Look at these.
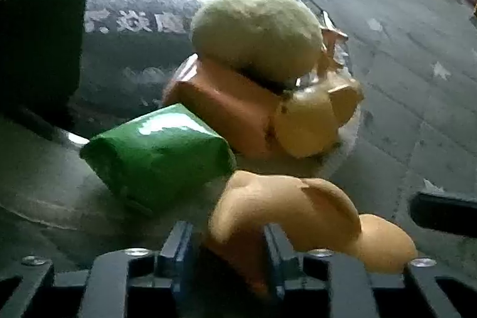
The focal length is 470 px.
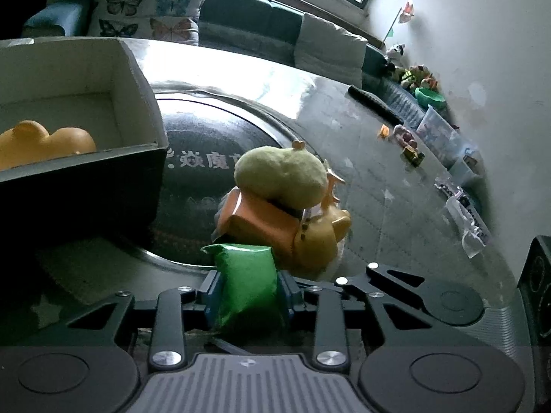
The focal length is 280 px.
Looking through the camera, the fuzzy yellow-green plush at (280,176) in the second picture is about 0.227m away.
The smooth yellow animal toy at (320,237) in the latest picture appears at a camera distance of 0.205m.
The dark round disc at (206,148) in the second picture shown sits 0.283m from the camera.
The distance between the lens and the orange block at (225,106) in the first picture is 0.245m.
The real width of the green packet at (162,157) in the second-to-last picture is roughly 0.054m.
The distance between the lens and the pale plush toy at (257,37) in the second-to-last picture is 0.268m.
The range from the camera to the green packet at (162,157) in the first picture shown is 0.196m.
